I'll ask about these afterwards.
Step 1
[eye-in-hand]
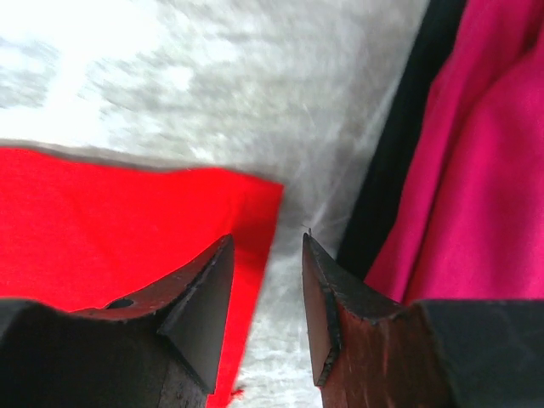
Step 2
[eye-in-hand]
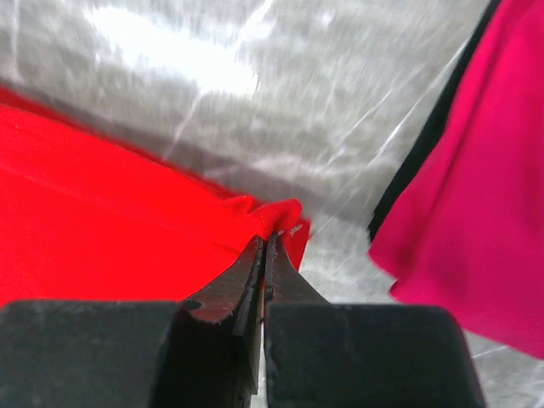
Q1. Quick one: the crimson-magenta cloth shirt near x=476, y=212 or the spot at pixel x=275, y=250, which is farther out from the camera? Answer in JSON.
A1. {"value": "crimson-magenta cloth shirt near x=476, y=212"}

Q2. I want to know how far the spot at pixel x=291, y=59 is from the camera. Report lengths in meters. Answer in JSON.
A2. {"value_m": 0.216}

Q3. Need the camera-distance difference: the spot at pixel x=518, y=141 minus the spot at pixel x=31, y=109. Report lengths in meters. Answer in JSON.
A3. {"value_m": -0.071}

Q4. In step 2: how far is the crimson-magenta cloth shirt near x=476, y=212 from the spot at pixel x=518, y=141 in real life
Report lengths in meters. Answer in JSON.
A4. {"value_m": 0.041}

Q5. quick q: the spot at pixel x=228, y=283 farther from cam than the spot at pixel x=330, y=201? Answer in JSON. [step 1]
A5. {"value": false}

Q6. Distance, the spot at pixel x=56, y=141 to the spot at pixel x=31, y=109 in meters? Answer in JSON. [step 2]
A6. {"value_m": 0.056}

